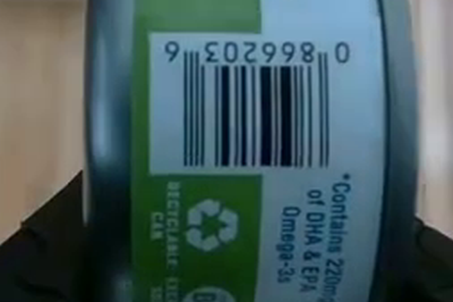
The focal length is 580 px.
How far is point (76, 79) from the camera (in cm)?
28.5
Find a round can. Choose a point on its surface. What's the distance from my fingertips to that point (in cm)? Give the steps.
Where the fingertips would meet: pixel (198, 183), depth ~ 11.0 cm
Round can: pixel (253, 104), depth ~ 6.3 cm
Ahead = object depth - fingertip depth = 6.3 - 11.0 = -4.7 cm
Right of the fingertips ~ 0.2 cm
Down from the fingertips ~ -1.7 cm
Distance = sqrt(ahead**2 + right**2 + down**2) = sqrt((-4.7)**2 + 0.2**2 + (-1.7)**2) = 5.0 cm
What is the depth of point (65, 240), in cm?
7.0
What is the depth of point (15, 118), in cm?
27.4
